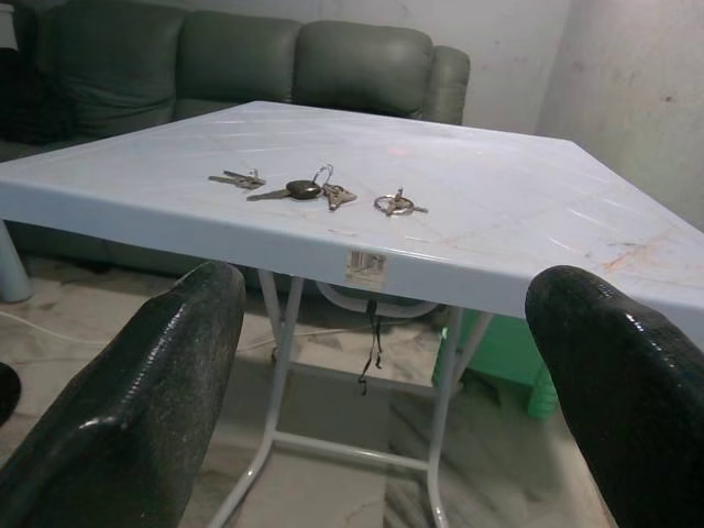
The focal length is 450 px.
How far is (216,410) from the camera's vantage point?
8.3cm

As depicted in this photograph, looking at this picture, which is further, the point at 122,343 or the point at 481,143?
the point at 481,143

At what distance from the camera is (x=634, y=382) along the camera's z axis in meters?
0.067

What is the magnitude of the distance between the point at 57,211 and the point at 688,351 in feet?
1.498

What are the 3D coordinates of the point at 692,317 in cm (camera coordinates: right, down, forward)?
(26.0, 4.5, 33.7)

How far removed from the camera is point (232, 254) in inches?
15.05

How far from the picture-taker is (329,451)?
3.079 ft

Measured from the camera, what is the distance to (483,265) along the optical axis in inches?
13.89

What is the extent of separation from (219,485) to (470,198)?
807 mm

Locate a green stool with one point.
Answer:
(506, 352)

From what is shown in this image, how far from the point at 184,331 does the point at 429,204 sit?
428 mm

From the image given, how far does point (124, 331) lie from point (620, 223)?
544 mm

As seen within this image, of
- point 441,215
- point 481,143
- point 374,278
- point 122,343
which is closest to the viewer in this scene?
point 122,343

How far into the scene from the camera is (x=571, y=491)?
39.07 inches

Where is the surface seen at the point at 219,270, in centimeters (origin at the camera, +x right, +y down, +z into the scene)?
(-2.7, 0.3, 9.4)

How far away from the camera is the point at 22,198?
1.306 ft

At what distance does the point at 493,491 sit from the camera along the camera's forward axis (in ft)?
3.186

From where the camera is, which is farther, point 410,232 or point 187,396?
point 410,232
